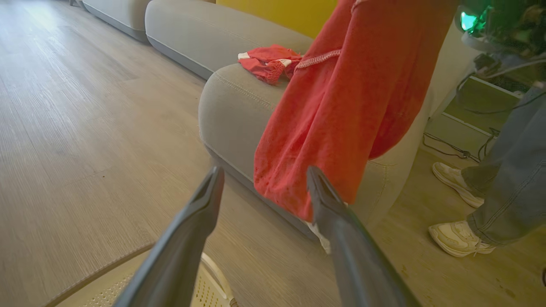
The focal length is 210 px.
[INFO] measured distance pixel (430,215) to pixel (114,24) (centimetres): 248.0
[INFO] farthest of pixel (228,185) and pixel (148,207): pixel (228,185)
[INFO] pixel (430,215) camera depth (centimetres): 80.5
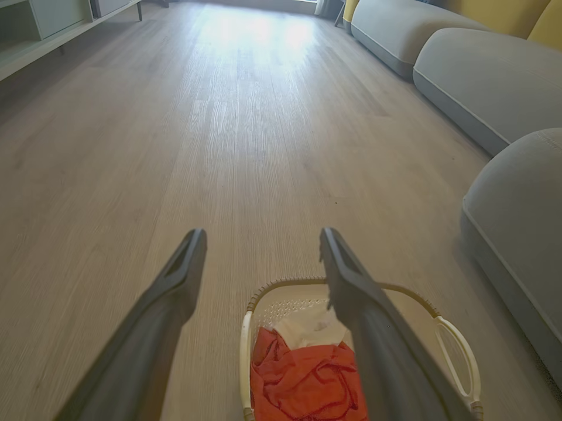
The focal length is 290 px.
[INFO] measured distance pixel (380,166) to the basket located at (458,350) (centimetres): 71.5
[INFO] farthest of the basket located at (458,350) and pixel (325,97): pixel (325,97)
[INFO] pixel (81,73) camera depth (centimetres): 127.2
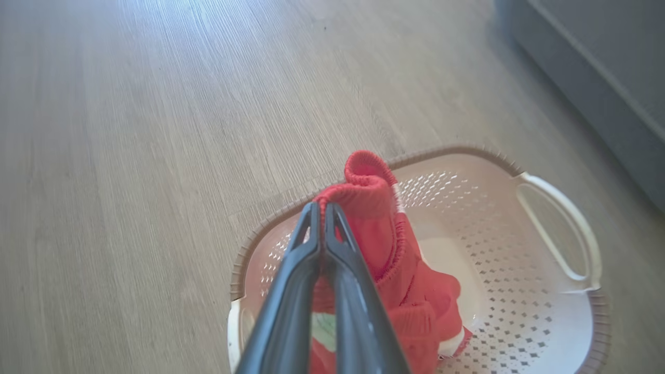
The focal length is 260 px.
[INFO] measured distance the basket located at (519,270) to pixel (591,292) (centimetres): 7.1
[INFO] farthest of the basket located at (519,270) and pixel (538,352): basket located at (519,270)
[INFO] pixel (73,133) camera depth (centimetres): 44.6
